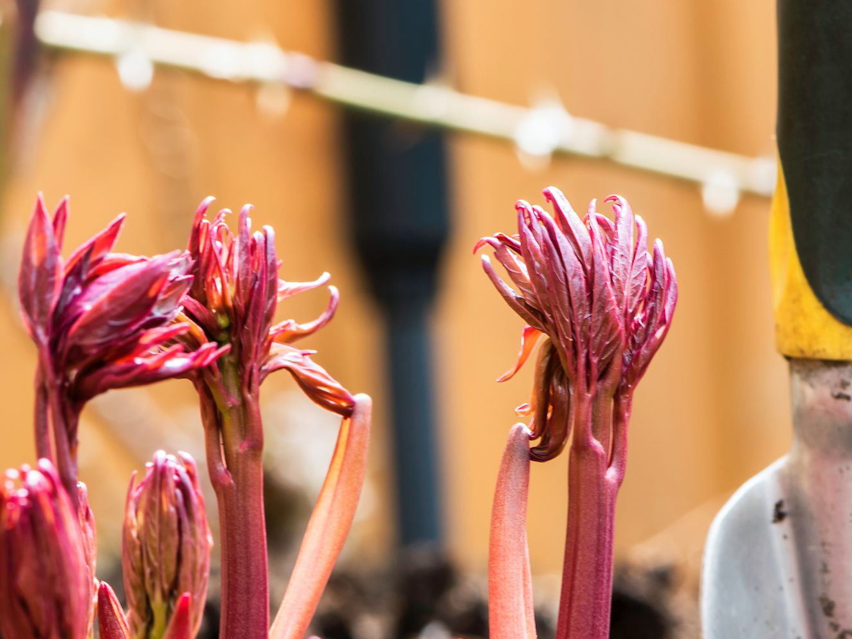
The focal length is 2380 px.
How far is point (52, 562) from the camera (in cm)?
44.7
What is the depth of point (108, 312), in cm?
46.4
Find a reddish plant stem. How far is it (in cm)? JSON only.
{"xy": [238, 616], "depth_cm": 51.1}
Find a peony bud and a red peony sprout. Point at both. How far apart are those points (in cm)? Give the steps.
Peony bud: pixel (96, 326), depth ≈ 46.5 cm
Red peony sprout: pixel (238, 470), depth ≈ 50.4 cm
Offset in the image plane ≈ 3.7 cm
Depth offset = 50.4 − 46.5 = 3.9 cm
Distance = √(offset in the image plane² + depth offset²) = √(3.7² + 3.9²) = 5.4 cm
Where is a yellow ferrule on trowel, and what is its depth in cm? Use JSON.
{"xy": [807, 308], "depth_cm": 57.1}
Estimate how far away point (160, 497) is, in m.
0.48
